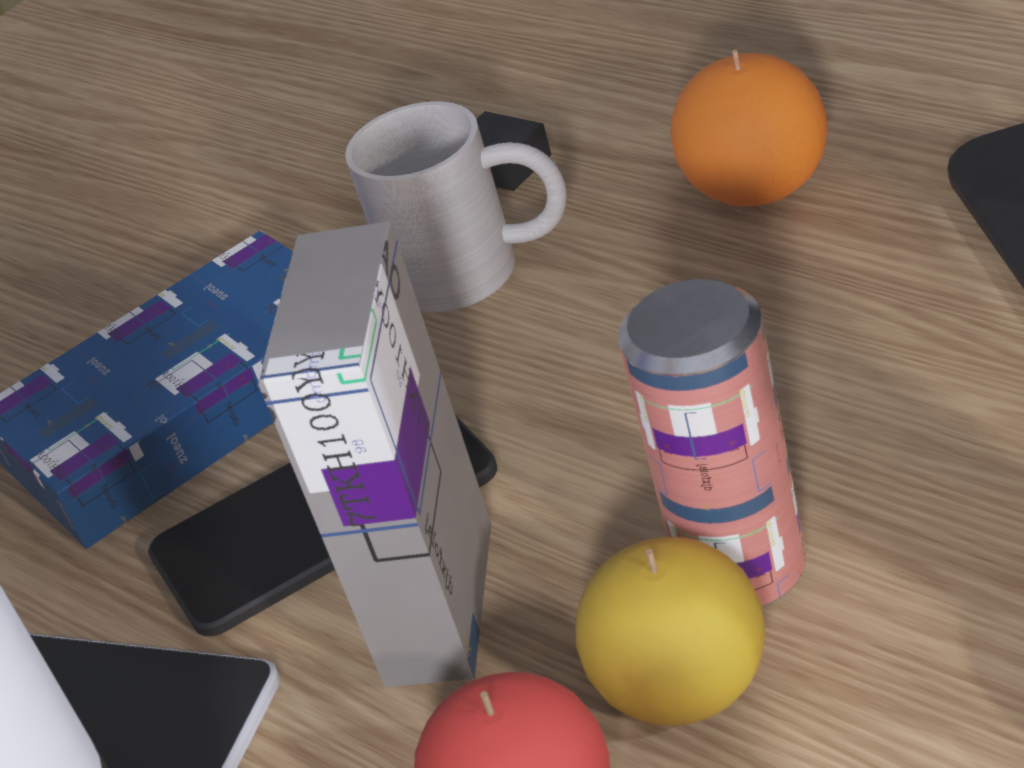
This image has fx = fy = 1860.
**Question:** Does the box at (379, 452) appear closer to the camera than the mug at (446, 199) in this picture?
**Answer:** Yes.

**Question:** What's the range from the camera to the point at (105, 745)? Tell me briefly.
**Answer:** 757 millimetres or so.

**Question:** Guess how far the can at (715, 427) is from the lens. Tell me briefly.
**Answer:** Looks like 676 millimetres.

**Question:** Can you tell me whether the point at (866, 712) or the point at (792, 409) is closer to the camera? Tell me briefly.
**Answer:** I'd say the point at (866, 712).

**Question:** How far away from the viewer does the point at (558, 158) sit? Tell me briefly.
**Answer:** Roughly 1025 millimetres from the viewpoint.

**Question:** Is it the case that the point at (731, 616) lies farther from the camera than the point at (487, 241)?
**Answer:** No.

